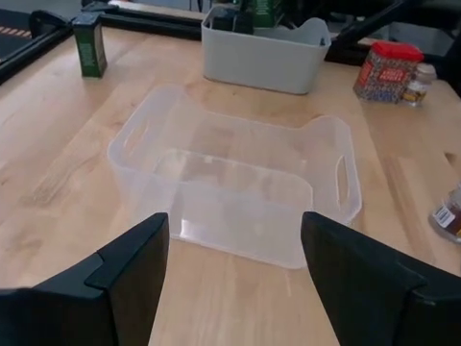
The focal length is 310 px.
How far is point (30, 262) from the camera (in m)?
0.256
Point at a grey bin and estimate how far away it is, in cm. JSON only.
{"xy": [270, 61], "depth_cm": 46.1}
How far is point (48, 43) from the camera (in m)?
0.544
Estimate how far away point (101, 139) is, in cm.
37.9
